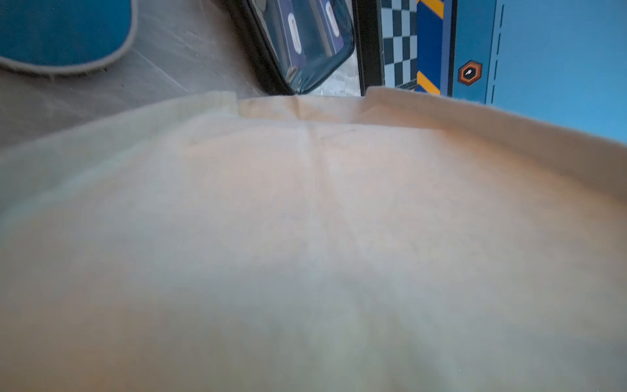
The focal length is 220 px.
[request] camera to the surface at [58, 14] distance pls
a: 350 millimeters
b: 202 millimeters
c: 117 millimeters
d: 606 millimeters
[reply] c: 117 millimeters
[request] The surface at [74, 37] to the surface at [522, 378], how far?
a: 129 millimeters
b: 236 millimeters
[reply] b: 236 millimeters
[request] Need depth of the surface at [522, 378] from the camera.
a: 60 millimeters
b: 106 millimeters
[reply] a: 60 millimeters
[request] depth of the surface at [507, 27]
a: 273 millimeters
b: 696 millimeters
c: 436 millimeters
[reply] c: 436 millimeters
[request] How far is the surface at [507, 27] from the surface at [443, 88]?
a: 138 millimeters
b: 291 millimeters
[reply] a: 138 millimeters
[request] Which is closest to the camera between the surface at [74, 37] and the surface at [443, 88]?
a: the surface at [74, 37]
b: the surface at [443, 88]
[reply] a: the surface at [74, 37]
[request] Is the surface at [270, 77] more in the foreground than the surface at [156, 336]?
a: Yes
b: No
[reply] b: No
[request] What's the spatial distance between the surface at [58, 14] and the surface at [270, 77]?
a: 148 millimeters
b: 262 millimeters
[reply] a: 148 millimeters
